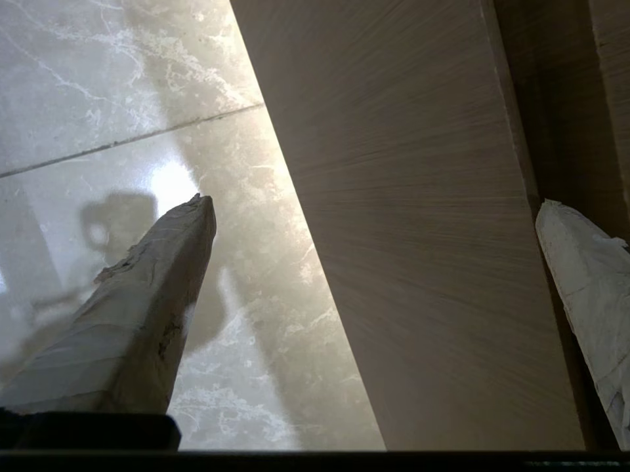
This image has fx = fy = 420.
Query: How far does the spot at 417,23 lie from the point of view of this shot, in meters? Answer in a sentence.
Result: The camera sees the spot at 417,23 at a depth of 0.150 m.
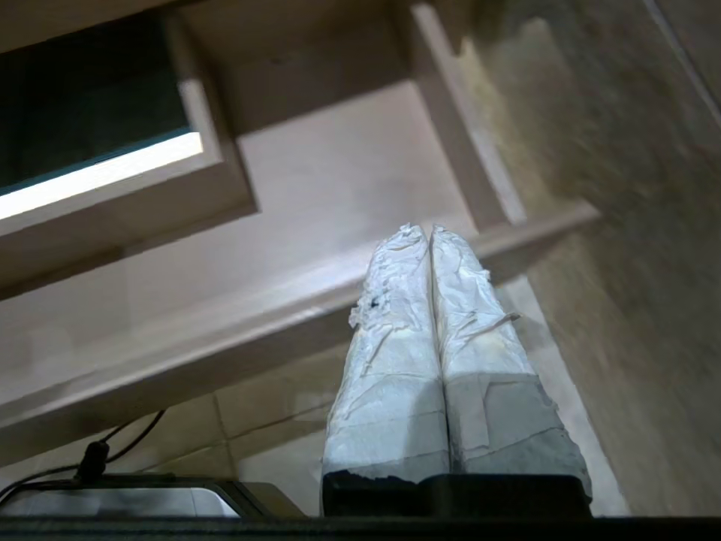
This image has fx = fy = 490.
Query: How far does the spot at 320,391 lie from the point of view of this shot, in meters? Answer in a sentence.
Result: The camera sees the spot at 320,391 at a depth of 0.824 m.
